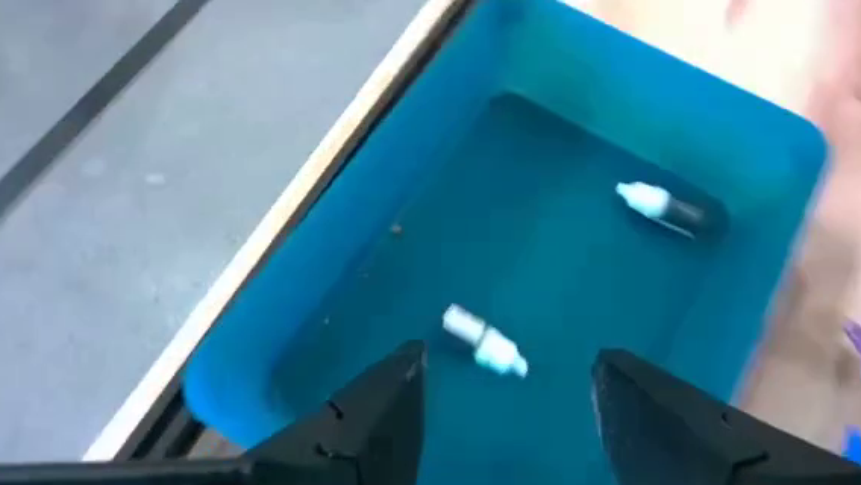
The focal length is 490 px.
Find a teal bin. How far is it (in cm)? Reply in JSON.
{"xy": [547, 111], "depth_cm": 31.3}
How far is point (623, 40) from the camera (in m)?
0.248
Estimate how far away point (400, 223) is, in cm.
28.2
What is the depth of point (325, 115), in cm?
128.4
